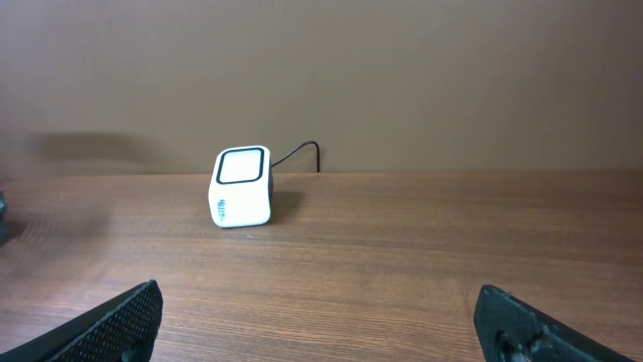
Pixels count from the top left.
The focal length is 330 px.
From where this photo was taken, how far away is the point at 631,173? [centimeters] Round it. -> approx. 53 centimeters
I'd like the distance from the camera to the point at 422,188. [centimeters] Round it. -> approx. 55 centimeters
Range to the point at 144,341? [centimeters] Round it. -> approx. 9 centimeters
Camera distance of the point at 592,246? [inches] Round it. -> approx. 15 inches
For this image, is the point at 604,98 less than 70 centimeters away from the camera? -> yes
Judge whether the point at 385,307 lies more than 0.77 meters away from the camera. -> no
